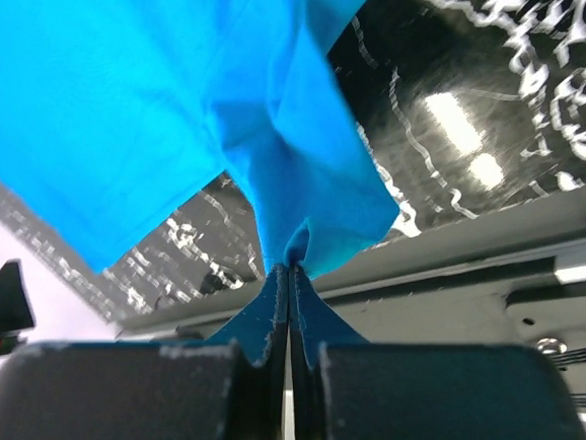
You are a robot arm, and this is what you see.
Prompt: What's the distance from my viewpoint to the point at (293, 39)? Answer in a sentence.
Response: The distance from the camera to the point at (293, 39) comes out to 6.7 in.

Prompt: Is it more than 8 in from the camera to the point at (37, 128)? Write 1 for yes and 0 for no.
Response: 1

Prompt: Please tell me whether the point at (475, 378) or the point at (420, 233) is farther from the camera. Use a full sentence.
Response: Comparing how far the point at (475, 378) and the point at (420, 233) are from the camera, the farther is the point at (420, 233).

